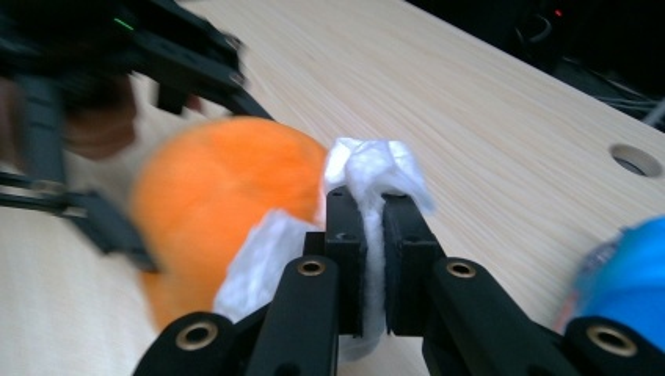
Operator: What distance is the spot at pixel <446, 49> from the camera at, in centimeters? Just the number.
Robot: 47.0
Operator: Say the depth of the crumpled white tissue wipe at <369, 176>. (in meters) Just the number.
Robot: 0.091
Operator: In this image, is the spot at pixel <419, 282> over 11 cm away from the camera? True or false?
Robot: false
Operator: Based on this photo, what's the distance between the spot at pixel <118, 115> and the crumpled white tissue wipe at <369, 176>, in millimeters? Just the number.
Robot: 154
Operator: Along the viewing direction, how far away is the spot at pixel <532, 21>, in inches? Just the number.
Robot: 61.3
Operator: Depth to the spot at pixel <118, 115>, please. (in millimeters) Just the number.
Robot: 178
